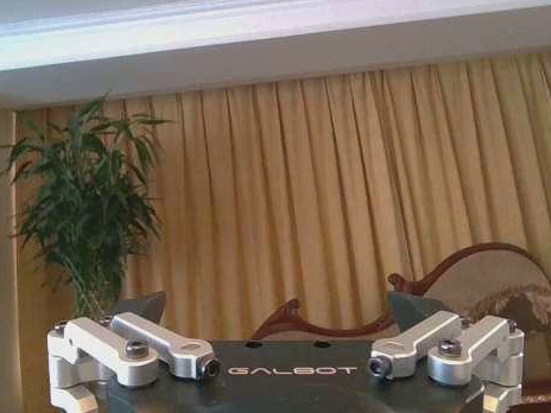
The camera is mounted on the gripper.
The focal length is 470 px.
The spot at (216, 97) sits 3.22 m from the camera.
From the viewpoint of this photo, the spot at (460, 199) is 3.12 m away.
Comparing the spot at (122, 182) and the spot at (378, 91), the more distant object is the spot at (378, 91).
